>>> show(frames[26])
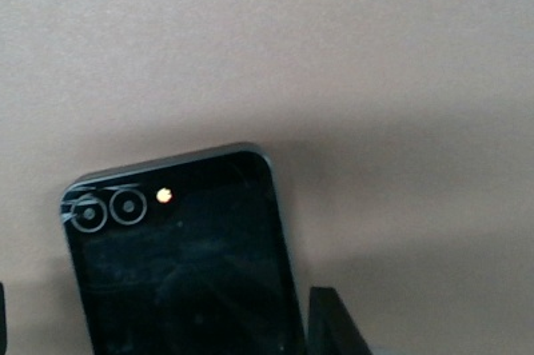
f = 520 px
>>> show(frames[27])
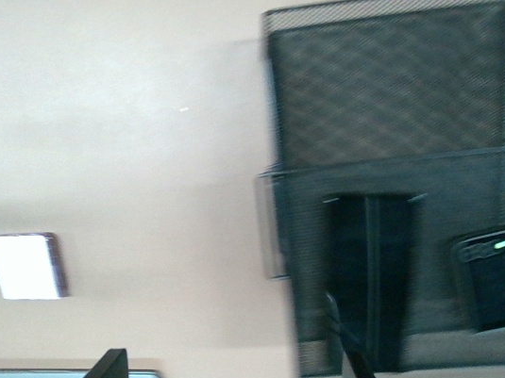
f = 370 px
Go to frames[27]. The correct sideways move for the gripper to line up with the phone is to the right.
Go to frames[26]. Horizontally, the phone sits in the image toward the left.
